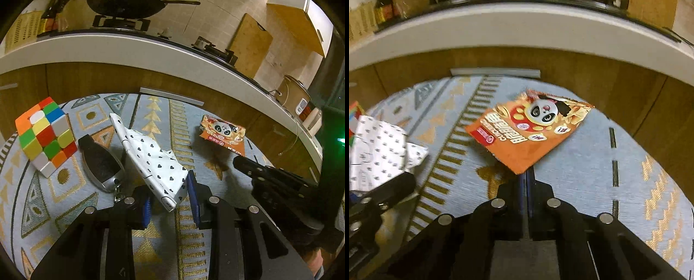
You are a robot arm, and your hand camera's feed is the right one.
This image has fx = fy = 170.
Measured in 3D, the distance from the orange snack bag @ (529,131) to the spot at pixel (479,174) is 6 cm.
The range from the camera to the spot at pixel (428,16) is 20 cm.
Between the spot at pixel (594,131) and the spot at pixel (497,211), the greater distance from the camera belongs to the spot at pixel (594,131).
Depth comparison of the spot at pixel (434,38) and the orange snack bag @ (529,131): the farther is the spot at pixel (434,38).
